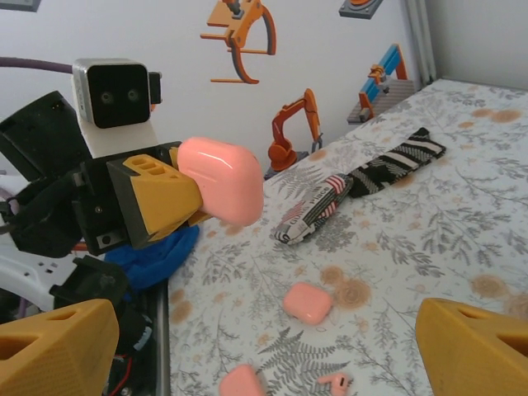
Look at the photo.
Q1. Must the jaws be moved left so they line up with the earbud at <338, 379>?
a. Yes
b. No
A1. b.

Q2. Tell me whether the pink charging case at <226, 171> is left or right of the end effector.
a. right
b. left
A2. b.

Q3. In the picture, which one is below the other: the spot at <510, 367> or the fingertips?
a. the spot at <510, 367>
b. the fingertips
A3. a.

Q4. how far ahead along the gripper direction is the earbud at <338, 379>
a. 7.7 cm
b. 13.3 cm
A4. b.

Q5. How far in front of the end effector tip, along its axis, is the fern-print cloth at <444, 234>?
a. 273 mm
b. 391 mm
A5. a.

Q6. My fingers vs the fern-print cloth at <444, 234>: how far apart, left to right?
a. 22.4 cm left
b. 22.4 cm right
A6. b.

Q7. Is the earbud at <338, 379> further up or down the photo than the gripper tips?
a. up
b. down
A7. b.

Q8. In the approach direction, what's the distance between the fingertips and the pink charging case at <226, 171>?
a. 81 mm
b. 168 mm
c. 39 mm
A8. a.

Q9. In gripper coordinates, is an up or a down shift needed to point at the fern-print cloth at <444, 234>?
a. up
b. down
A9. b.

